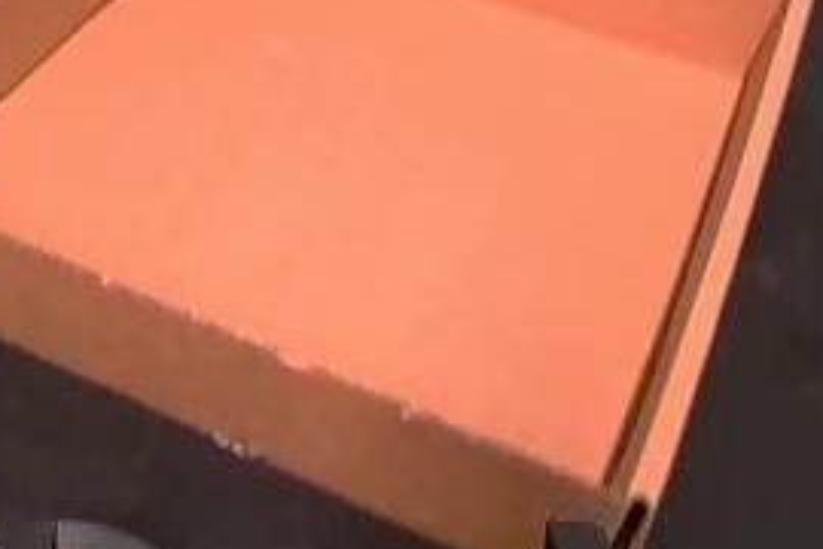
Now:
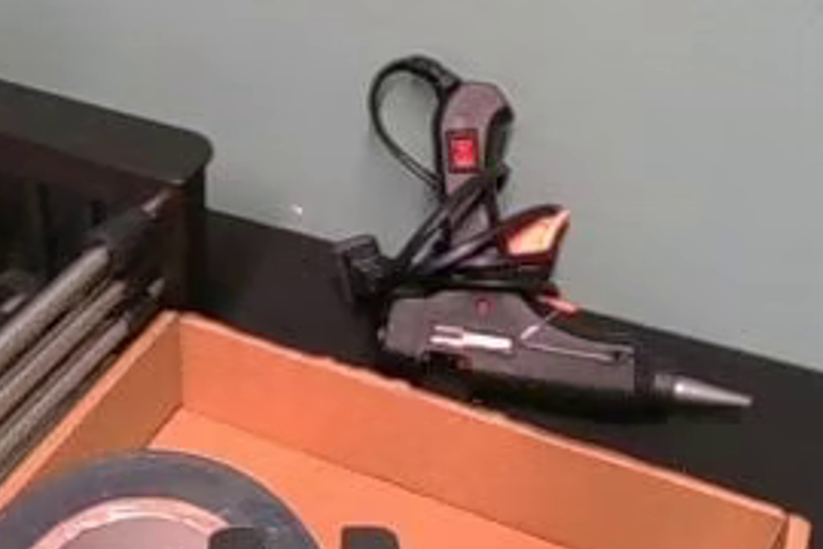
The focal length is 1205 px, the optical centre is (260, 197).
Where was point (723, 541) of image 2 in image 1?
[732, 7]
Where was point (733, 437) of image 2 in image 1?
out of view
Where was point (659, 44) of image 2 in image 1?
out of view
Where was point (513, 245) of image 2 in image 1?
out of view
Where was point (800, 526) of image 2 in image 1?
out of view
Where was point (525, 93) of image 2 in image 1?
out of view
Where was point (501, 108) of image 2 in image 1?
out of view
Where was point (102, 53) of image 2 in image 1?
out of view
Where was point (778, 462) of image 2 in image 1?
out of view
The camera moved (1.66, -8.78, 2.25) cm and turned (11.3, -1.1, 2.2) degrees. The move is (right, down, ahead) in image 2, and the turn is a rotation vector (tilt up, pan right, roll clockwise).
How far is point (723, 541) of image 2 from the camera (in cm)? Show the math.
Same point in image 1: (732, 7)
Lens distortion: small
Without the rotation = (732, 7) rotated by (-11.3, 1.1, -2.2) degrees = (750, 227)
Shift in y = 227 - 541 = -314 px
Pixels from centre = 227 - 197 = 30 px
Depth = (focal length · move down - pixels from centre · move ahead) / shift = (1205 · (-8.78) - 30 · 2.25) / (-314) = (-10579.9 - 67.5) / (-314) = -10647.4 / (-314) = 33.9 cm
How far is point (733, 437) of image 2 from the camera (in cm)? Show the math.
Same point in image 1: out of view, so can't triangulate
Depth ≈ 40.4 cm
